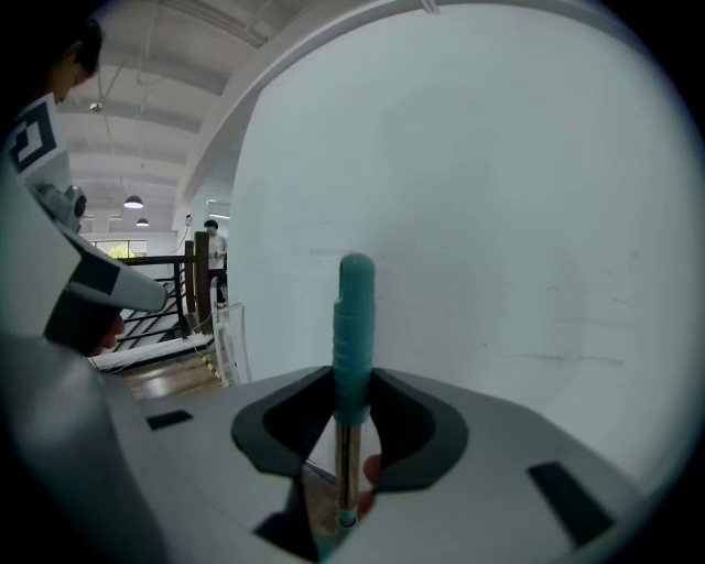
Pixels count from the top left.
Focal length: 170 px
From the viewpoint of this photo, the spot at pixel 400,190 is 29 centimeters away.
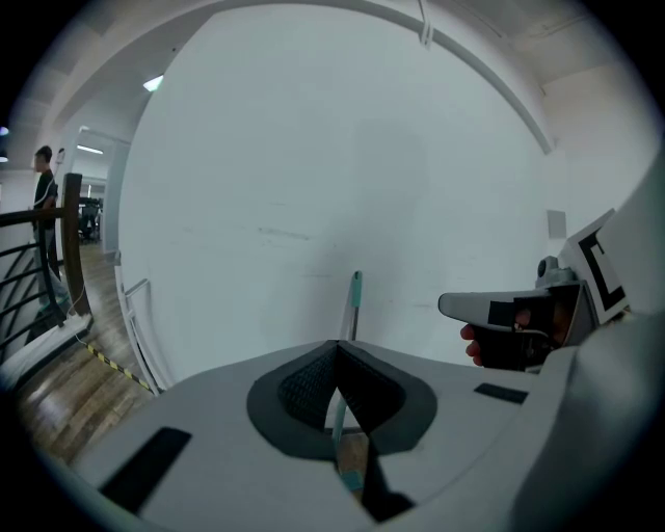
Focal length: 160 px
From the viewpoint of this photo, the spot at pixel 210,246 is 37 centimeters away.
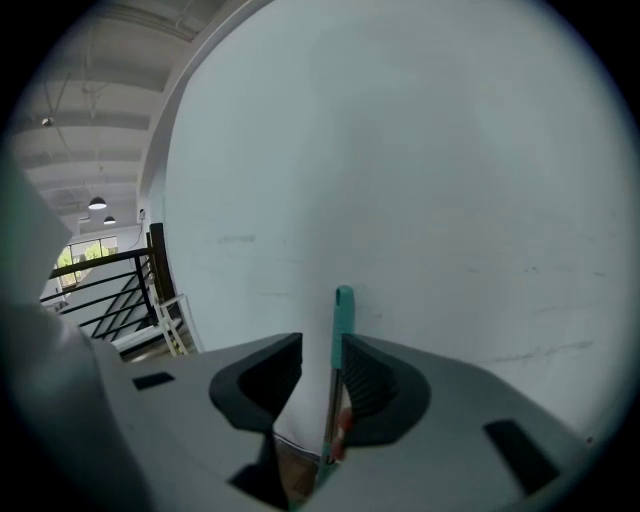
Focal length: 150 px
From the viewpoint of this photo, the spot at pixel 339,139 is 15 centimeters away.
